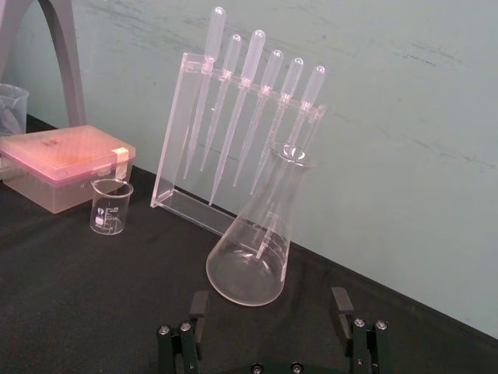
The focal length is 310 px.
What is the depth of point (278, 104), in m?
0.322
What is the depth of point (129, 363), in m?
0.219
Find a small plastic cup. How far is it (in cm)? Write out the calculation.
Location: (113, 192)
Edges: (110, 235), (112, 179)
Apparent size = √((112 − 110)² + (235 − 179)²) = 56 px
Actual size ≈ 6.0 cm
Depth = focal length × actual size ÷ apparent size = 310 × 6.0 ÷ 56 = 33.2 cm
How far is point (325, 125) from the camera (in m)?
0.612
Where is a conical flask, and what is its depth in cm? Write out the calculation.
Location: (246, 265)
Edges: (238, 302), (276, 143)
Apparent size = √((276 − 238)² + (302 − 143)²) = 163 px
Actual size ≈ 15.8 cm
Depth = focal length × actual size ÷ apparent size = 310 × 15.8 ÷ 163 = 30.0 cm
